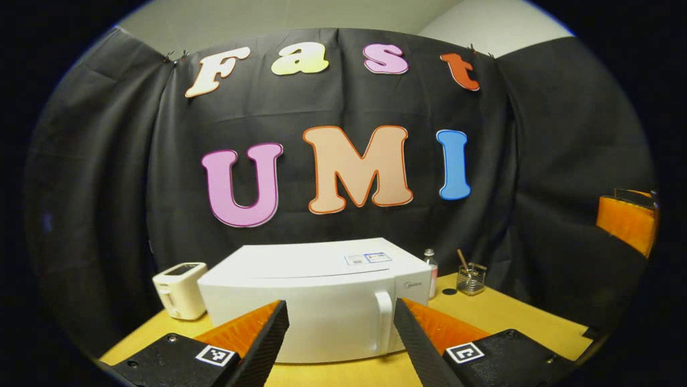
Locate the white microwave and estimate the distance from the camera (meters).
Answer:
(310,295), 0.274 meters

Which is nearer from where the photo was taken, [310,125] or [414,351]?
[414,351]

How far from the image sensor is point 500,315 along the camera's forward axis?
35.6 cm

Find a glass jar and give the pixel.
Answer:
(470, 279)

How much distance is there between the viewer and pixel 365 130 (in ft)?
2.289

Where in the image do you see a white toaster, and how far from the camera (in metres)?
(180, 289), 0.390 metres

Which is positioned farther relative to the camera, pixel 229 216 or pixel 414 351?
pixel 229 216

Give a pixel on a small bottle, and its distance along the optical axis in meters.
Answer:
(430, 275), 0.302 meters

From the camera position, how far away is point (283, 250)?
1.558ft

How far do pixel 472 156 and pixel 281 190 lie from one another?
2.433 ft

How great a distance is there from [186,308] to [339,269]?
1.545 feet

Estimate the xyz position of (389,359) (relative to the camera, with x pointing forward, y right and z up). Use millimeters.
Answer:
(288, 93, -358)

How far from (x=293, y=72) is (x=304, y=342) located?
91.7cm

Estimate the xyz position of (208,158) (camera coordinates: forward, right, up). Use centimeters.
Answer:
(63.2, -46.7, 14.9)

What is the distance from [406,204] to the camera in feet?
2.306

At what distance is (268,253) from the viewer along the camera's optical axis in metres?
0.453

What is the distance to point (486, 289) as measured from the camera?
519mm

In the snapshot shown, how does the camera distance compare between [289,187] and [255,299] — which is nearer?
[255,299]

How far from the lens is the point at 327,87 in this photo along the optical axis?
69.0 centimetres

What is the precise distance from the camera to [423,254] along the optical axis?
705 millimetres

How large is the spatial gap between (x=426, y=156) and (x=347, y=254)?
0.504 meters
